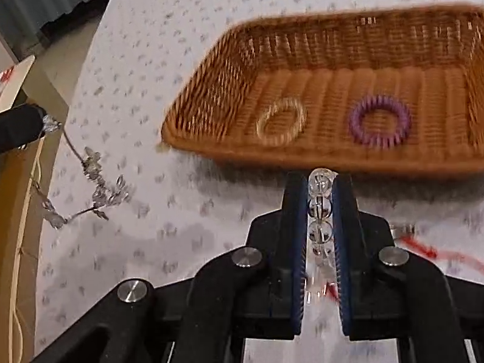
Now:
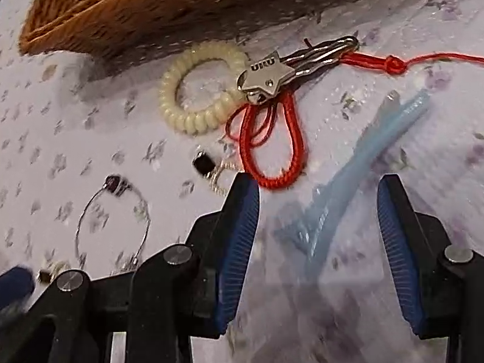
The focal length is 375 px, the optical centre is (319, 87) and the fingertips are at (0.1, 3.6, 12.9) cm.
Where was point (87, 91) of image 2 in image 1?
[204, 184]
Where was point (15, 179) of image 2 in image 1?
[116, 221]
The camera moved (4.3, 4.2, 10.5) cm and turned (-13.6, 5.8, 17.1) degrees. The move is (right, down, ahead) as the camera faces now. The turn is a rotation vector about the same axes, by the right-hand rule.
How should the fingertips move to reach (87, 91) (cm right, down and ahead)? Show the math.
Match in image 1: (204, 184)
Lens distortion: too large to triangulate
Estimated depth ≈ 22.7 cm
Right of the camera ≈ -16.3 cm
Down from the camera ≈ 0.3 cm
From the fingertips = (right, down, depth) - fingertips = (-16.3, 0.3, 22.7) - (0.1, 3.6, 12.9) = (-16.4, -3.3, 9.8) cm
Between the fingers? no
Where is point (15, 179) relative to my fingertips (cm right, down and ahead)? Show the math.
Match in image 1: (116, 221)
Lens distortion: too large to triangulate
Estimated depth ≈ 21.3 cm
Right of the camera ≈ -23.7 cm
Down from the camera ≈ 7.2 cm
From the fingertips = (right, down, depth) - fingertips = (-23.7, 7.2, 21.3) - (0.1, 3.6, 12.9) = (-23.8, 3.6, 8.4) cm
Between the fingers? no
